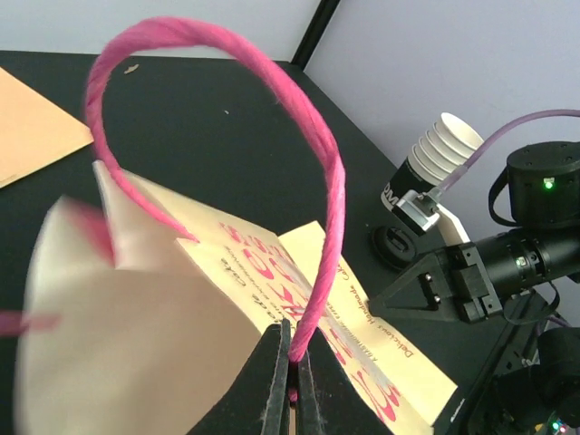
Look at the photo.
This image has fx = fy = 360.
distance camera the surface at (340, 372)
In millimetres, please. Roughly 65 mm.
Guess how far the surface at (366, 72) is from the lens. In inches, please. Roughly 31.8 in.
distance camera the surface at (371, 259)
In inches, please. Roughly 21.2 in.
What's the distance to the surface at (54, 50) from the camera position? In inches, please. Roughly 20.8 in.
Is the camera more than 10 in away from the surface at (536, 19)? Yes.
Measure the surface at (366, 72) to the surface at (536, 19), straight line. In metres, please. Roughly 0.326 m.
